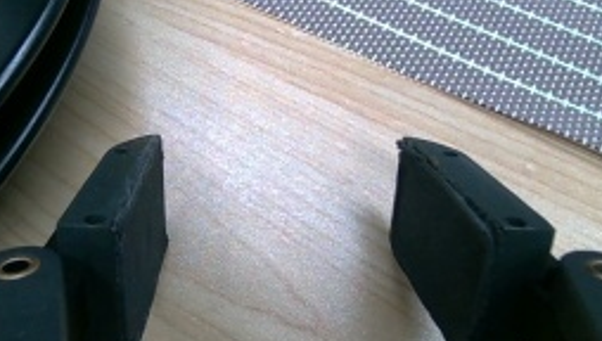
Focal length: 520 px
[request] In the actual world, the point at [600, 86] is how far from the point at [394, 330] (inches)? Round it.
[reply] Close to 3 inches.
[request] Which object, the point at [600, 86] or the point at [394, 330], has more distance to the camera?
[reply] The point at [600, 86] is more distant.
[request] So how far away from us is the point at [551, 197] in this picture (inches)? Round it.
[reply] It's about 5 inches away.
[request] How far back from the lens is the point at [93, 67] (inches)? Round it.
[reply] Its depth is about 5 inches.
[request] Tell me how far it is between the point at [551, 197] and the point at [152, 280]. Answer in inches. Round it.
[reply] Best guess: 4 inches.
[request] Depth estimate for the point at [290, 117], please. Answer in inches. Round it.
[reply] 5 inches.
